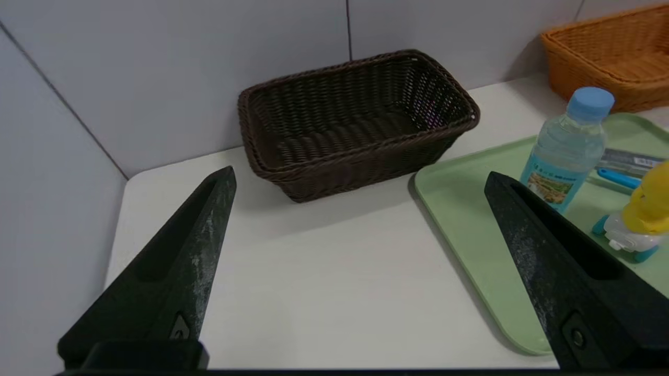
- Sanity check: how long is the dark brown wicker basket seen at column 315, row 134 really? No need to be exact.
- The true length of the dark brown wicker basket seen at column 315, row 134, not its pixel size, is 30 centimetres.
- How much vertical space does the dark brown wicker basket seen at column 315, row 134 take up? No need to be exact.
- The dark brown wicker basket seen at column 315, row 134 rises 10 centimetres from the work surface.
